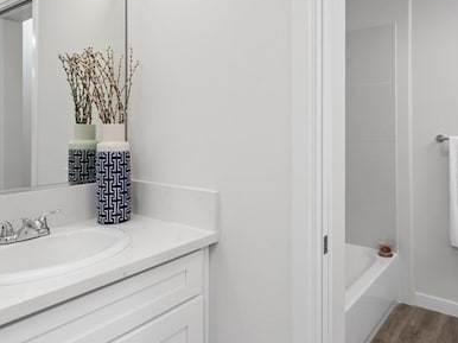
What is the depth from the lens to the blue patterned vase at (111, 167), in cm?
139.6
